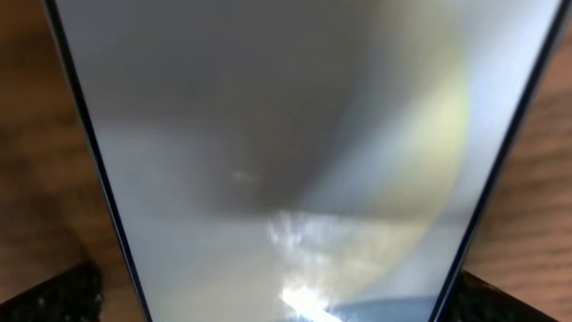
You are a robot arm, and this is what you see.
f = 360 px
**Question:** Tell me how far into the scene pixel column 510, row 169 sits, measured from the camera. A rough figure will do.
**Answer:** 3 inches

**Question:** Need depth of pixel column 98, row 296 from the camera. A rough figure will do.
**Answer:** 4 inches

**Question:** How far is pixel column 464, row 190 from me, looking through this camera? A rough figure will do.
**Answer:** 3 inches

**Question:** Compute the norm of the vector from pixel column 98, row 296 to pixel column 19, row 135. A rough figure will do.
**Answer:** 2 inches

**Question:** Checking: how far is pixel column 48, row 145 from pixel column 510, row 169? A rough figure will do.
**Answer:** 4 inches

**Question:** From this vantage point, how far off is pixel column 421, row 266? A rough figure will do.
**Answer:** 3 inches

